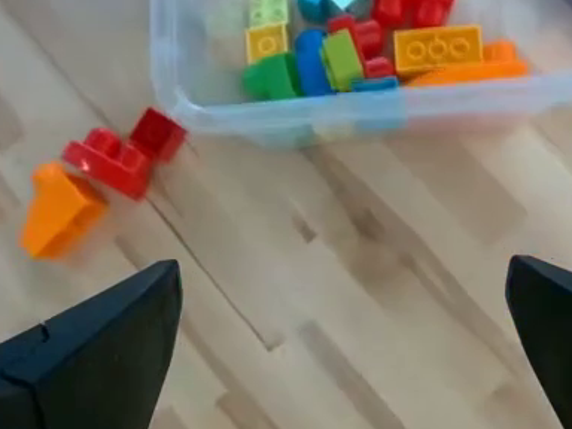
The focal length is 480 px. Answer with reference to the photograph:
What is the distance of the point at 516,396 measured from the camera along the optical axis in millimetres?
344

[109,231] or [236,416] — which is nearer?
[236,416]

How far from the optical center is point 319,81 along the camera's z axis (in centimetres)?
35.7

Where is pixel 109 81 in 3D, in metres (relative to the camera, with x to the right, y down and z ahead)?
(-0.154, -0.117, 0.429)

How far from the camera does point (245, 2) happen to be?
1.366 feet

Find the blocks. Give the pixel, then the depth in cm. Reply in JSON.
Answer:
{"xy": [343, 42], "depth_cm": 32.8}

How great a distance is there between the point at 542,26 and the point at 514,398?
0.942ft

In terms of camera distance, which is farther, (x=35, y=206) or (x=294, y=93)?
(x=35, y=206)

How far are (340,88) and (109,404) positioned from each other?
29.7 centimetres

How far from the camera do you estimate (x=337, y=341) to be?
37.1 centimetres

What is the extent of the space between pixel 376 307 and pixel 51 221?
0.262m

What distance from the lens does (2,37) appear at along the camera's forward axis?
1.488ft

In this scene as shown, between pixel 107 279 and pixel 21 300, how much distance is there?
0.259 feet

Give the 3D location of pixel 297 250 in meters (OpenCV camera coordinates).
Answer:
(0.009, 0.029, 0.384)

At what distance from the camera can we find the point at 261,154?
39.8 centimetres

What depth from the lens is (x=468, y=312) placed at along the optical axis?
35.7 cm

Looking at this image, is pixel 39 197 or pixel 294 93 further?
pixel 39 197

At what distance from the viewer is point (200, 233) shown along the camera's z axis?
39.9 centimetres
